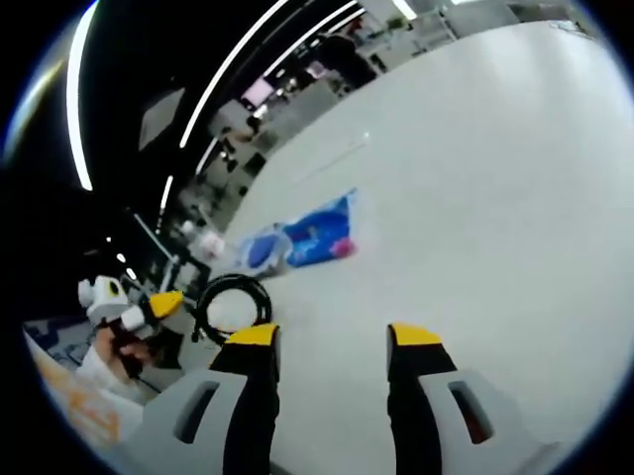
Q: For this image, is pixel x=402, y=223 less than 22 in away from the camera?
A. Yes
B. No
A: A. Yes
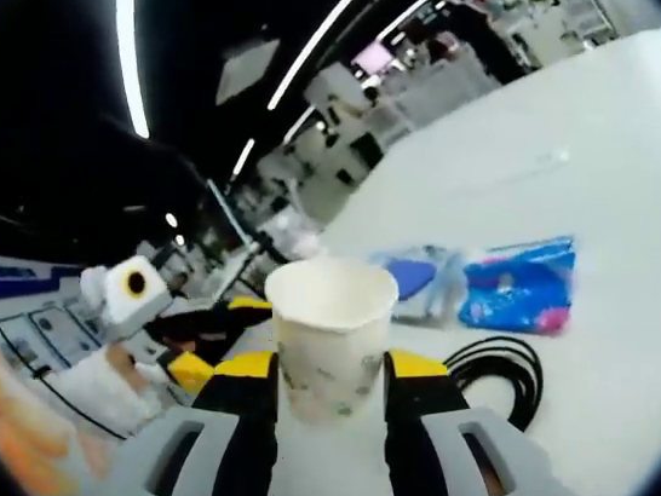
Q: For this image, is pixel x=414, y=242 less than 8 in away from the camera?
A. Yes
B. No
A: B. No
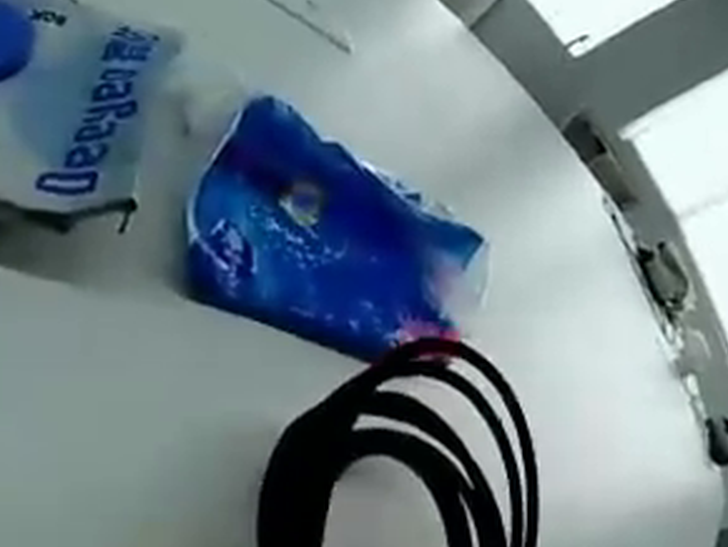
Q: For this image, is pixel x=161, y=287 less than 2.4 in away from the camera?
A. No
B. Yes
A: A. No
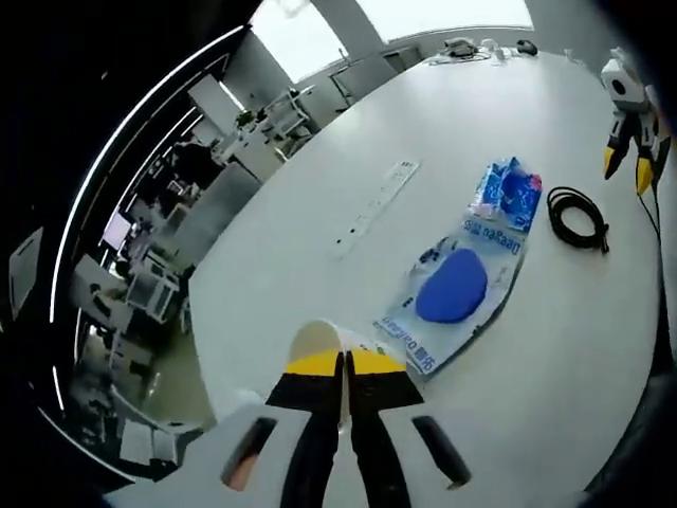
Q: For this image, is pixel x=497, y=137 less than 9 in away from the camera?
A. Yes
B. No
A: B. No
